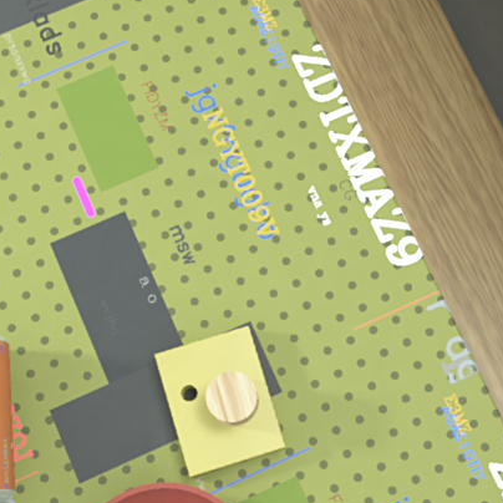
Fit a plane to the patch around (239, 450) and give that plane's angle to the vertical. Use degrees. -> approximately 90°
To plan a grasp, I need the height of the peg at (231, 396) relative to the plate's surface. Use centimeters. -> approximately 3 cm
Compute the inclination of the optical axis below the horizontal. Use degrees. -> approximately 76°
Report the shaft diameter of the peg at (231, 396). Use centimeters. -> approximately 3 cm
